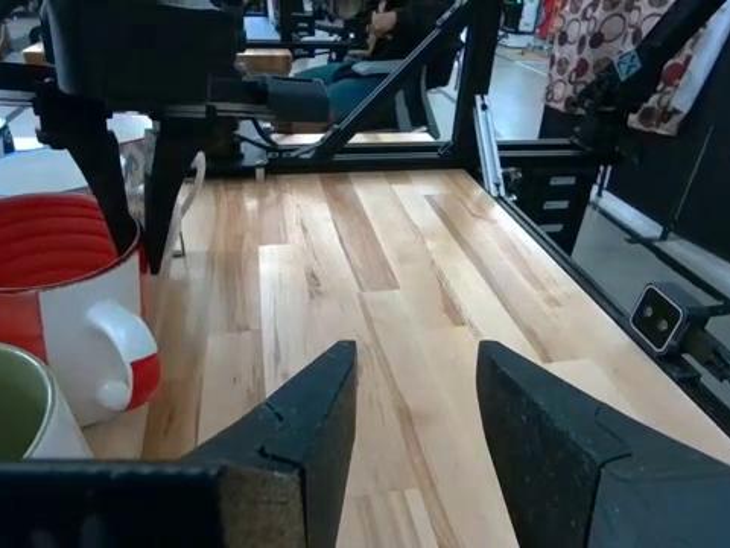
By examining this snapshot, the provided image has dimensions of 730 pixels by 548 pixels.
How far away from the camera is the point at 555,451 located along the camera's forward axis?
0.069m

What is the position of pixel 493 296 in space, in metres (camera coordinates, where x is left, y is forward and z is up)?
(-0.124, 0.470, -0.021)

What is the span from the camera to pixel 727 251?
2024 millimetres

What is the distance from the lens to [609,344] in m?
0.415

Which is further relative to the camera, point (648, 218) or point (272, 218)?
point (648, 218)

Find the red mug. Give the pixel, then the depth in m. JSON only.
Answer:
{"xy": [34, 306], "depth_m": 0.196}

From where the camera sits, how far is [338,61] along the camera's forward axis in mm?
1935

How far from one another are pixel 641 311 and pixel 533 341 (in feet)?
0.311

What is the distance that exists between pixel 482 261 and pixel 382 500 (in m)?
0.303

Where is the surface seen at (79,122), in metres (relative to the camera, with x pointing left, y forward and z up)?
(0.119, 0.208, 0.063)

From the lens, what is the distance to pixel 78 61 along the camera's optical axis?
179 millimetres

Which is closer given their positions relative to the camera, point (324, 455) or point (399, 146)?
point (324, 455)

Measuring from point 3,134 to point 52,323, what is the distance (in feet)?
0.816

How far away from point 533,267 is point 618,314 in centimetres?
10.1

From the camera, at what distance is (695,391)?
368 mm

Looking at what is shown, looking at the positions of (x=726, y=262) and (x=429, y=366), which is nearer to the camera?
(x=429, y=366)

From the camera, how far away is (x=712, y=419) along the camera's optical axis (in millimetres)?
348

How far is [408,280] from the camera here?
488 millimetres
